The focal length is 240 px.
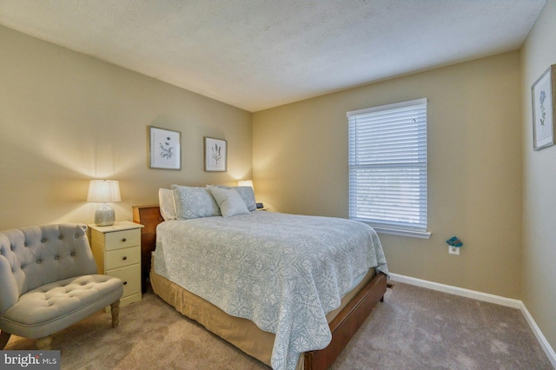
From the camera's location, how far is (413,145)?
2.88 m

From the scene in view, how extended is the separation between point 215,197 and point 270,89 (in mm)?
1756

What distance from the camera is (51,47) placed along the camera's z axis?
2275 mm

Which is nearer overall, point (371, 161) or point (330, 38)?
point (330, 38)

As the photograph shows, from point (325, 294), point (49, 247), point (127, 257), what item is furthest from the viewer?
point (127, 257)

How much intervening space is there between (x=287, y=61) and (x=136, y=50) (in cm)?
156

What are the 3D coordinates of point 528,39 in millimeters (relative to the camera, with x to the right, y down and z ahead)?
(2255, -1309, 2121)

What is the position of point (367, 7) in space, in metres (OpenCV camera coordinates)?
(0.68, -1.35, 1.79)

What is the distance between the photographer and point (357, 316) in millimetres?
1868

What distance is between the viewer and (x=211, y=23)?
197 centimetres

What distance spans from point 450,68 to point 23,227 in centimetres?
460

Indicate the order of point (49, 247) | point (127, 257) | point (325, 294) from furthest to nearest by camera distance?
point (127, 257), point (49, 247), point (325, 294)

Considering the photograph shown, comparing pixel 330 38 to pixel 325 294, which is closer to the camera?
pixel 325 294

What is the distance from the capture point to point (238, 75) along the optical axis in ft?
9.75

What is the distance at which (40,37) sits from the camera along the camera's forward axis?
2191 mm

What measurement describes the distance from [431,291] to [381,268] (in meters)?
0.88

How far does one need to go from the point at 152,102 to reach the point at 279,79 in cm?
166

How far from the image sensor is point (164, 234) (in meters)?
2.42

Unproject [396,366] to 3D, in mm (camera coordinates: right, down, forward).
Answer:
(798, 1219, 1587)

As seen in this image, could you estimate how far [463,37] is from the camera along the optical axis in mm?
2170

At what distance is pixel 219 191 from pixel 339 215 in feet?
5.77

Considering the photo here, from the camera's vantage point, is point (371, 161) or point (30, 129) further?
point (371, 161)

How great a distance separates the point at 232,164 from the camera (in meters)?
4.10
